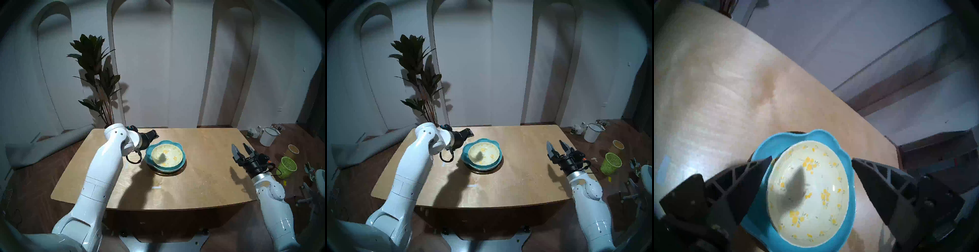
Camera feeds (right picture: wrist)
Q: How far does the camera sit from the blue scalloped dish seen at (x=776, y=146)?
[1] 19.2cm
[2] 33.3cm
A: [1] 19.2cm
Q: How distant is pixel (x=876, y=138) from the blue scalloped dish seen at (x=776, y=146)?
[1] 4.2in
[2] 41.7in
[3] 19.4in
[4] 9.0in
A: [3] 19.4in
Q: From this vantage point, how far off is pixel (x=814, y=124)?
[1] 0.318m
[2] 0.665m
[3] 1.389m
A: [1] 0.318m
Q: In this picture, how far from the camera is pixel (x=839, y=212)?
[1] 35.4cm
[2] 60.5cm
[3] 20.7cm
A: [3] 20.7cm
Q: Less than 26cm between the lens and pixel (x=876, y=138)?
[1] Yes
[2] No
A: [2] No
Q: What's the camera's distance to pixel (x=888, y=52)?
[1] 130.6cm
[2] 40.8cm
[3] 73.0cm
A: [1] 130.6cm
